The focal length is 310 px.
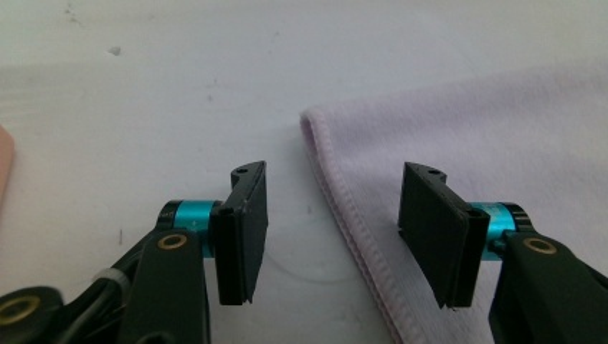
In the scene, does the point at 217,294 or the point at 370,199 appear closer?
the point at 217,294

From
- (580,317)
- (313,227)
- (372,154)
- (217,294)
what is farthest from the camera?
(372,154)

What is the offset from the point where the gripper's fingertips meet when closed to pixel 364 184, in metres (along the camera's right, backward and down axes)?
(0.015, -0.015, -0.002)

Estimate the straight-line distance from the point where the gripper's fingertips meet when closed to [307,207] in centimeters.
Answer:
1.2

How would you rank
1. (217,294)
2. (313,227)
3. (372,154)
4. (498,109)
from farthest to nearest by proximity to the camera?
1. (498,109)
2. (372,154)
3. (313,227)
4. (217,294)

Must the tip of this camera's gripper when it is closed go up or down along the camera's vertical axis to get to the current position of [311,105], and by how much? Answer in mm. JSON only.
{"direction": "up", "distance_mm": 40}

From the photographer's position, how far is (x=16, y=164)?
0.377 ft

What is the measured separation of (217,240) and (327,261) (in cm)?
5.0

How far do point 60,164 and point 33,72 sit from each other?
0.192ft

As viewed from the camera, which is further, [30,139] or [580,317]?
[30,139]

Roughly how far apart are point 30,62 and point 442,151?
196 mm

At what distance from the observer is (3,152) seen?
10.9 centimetres

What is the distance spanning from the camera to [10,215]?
0.10 metres

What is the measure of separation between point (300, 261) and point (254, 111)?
2.86 inches

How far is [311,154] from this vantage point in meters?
0.13

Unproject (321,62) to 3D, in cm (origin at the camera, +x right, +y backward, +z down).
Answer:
(1.0, -17.0, -6.0)

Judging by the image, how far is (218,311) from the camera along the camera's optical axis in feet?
0.31

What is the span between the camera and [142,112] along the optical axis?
136 millimetres

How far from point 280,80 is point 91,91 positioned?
0.09 meters

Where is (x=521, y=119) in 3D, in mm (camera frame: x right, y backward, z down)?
(114, -163, -28)

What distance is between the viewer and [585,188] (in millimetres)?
141

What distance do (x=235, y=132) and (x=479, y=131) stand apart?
0.12 m

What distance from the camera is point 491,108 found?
16.5 cm

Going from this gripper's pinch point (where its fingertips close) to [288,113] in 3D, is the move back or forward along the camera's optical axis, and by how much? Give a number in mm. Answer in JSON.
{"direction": "forward", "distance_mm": 32}

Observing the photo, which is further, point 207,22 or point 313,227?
point 207,22

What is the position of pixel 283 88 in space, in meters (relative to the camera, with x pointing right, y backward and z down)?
(-0.011, -0.154, -0.042)

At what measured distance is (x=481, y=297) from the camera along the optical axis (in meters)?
0.09
